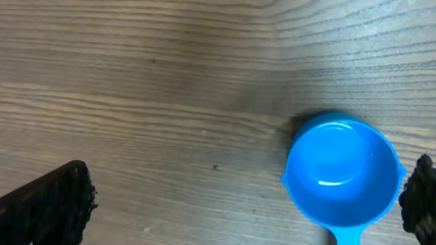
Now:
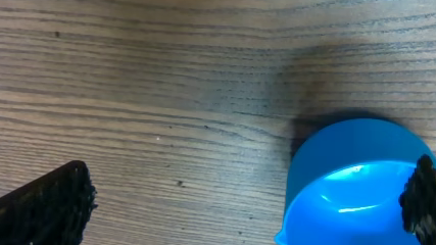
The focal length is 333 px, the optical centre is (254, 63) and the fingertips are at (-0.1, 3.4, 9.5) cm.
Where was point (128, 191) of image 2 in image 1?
[177, 174]
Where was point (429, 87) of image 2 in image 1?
[373, 95]
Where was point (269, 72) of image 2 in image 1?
[277, 85]
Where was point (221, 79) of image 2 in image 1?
[247, 89]
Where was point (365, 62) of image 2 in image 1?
[333, 79]
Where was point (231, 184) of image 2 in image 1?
[250, 167]
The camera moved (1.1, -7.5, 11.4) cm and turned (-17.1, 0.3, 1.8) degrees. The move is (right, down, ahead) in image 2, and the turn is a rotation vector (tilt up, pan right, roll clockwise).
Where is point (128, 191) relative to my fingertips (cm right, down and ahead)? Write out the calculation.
Match in image 1: (177, 174)
Lens distortion: small
Corrected for the turn = (177, 174) rotated by (17.1, -0.3, -1.8) degrees = (181, 73)
Parallax in y = 73 - 191 = -118 px
Pixels from centre = 73 - 63 = 10 px
Depth = (focal length · move down - pixels from centre · move ahead) / parallax = (333 · (-7.5) - 10 · 11.4) / (-118) = (-2497.5 - 114) / (-118) = -2611.5 / (-118) = 22.1 cm
Right of the camera ≈ -8.5 cm
Down from the camera ≈ 8.6 cm
From the fingertips = (right, down, depth) - fingertips = (-8.5, 8.6, 22.1) - (-0.1, 3.4, 9.5) = (-8.4, 5.2, 12.6) cm
Would the fingertips close on that exact spot? no
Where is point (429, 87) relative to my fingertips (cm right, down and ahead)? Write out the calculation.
Match in image 1: (373, 95)
Lens distortion: small
Corrected for the turn = (373, 95) rotated by (17.1, -0.3, -1.8) degrees = (373, -9)
Parallax in y = -9 - 87 = -96 px
Pixels from centre = -9 - 63 = -72 px
Depth = (focal length · move down - pixels from centre · move ahead) / parallax = (333 · (-7.5) - (-72) · 11.4) / (-96) = (-2497.5 - (-820.8)) / (-96) = -1676.7 / (-96) = 17.5 cm
Right of the camera = (x - centre x) · depth / focal length = (429 - 254) · 17.5 / 333 = 9.2 cm
Down from the camera = (y - centre y) · depth / focal length = (87 - 63) · 17.5 / 333 = 1.3 cm
From the fingertips = (right, down, depth) - fingertips = (9.2, 1.3, 17.5) - (-0.1, 3.4, 9.5) = (9.3, -2.1, 8.0) cm
Would the fingertips close on that exact spot? no
